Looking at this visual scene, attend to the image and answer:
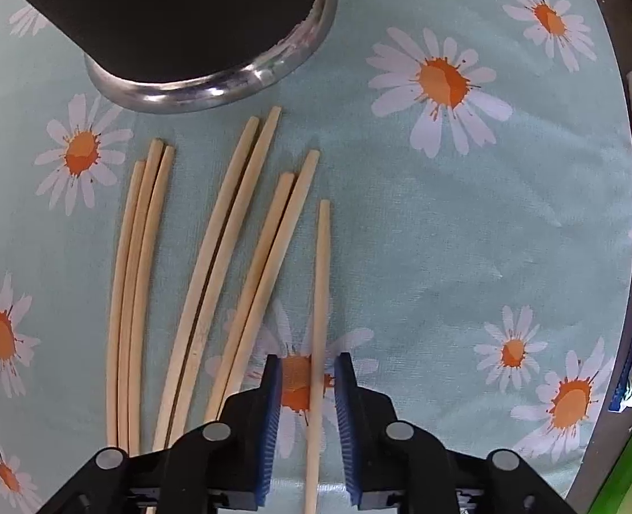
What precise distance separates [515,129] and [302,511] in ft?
0.632

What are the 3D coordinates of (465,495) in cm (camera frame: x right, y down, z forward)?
(3.5, 5.4, 6.2)

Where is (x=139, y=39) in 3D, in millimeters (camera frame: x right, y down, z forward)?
(-53, -68, 82)

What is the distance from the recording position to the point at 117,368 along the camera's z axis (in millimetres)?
122

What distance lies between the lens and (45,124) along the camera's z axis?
0.121m

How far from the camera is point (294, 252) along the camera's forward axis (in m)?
0.125

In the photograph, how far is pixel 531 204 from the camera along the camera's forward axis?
12.7cm

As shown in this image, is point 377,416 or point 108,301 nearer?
point 377,416

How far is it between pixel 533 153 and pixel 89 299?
19.9 centimetres

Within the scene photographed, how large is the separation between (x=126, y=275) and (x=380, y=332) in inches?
3.93

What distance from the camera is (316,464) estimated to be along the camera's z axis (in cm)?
12.6

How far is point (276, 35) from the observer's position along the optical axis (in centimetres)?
11.0

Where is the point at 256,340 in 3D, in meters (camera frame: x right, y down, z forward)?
(-0.022, 0.031, 0.125)

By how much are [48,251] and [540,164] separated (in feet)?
0.721

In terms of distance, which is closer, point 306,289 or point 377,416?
point 377,416

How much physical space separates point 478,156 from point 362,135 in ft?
0.158

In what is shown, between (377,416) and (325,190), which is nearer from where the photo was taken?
(377,416)

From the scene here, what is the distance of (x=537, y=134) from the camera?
0.126 meters

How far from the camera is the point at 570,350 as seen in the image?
0.422 ft

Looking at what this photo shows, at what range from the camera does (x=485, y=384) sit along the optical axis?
5.03 inches

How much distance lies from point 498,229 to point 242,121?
0.108m
